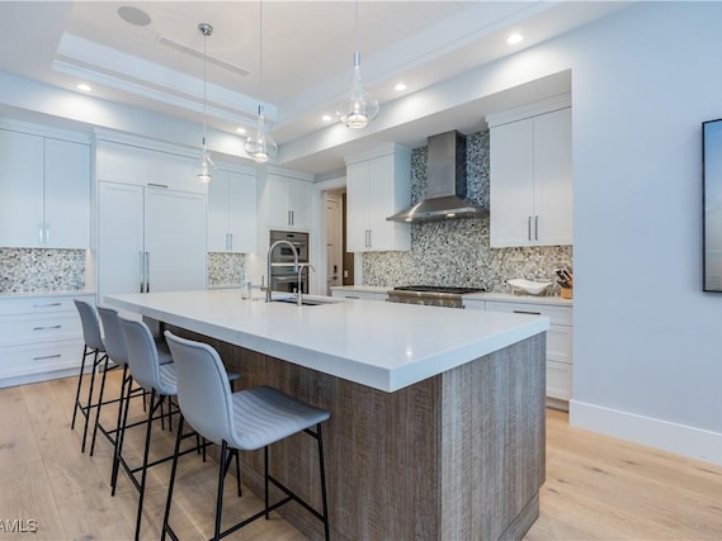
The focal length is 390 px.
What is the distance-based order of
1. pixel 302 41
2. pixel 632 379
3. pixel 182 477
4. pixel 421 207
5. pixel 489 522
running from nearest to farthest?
pixel 489 522
pixel 182 477
pixel 632 379
pixel 302 41
pixel 421 207

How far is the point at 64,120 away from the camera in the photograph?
3793 mm

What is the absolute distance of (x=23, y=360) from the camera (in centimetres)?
362

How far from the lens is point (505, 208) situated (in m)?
3.65

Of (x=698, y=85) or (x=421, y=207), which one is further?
(x=421, y=207)

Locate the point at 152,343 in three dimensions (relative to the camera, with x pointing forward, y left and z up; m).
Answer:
(1.67, 0.89, -0.32)

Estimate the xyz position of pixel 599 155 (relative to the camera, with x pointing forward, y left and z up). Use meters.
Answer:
(2.72, -1.64, 0.80)

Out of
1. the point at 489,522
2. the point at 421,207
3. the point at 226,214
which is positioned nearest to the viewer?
the point at 489,522

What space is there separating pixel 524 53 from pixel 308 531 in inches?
134

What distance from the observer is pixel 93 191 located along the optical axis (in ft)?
13.5

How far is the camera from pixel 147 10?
2857 millimetres

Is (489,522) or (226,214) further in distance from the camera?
(226,214)

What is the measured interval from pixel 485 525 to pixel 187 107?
176 inches

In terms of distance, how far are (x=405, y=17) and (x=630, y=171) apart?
197 cm

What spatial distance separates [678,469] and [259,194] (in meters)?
5.22

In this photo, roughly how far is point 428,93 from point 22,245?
4.23 m

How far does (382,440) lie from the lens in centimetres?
137

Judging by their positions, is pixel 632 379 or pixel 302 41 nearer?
pixel 632 379

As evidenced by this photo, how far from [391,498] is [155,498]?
1310mm

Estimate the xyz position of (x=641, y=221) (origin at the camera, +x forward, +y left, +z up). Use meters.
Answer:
(2.55, -1.80, 0.32)

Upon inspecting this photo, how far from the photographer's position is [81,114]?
12.5ft

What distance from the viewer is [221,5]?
2.81 metres

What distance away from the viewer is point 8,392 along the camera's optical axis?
11.4 feet
